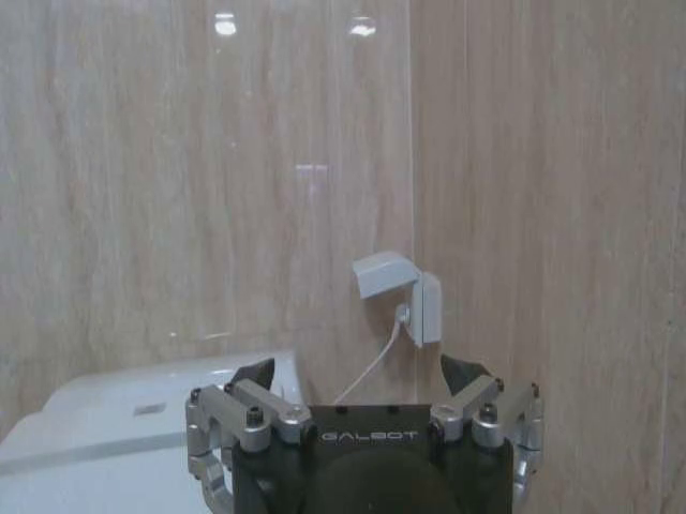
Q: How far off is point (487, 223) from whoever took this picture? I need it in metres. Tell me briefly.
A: The camera is separated from point (487, 223) by 0.456m.
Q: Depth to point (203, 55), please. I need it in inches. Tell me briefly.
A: The depth of point (203, 55) is 24.1in.
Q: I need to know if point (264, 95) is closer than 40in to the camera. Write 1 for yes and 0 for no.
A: 1
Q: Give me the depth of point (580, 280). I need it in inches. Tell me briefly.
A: Point (580, 280) has a depth from the camera of 11.8in.
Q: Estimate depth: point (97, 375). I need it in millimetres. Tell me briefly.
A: In camera coordinates, point (97, 375) has a depth of 590mm.
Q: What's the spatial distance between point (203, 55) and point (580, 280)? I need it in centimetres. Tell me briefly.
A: In the real scene, point (203, 55) and point (580, 280) are separated by 63.0cm, point to point.
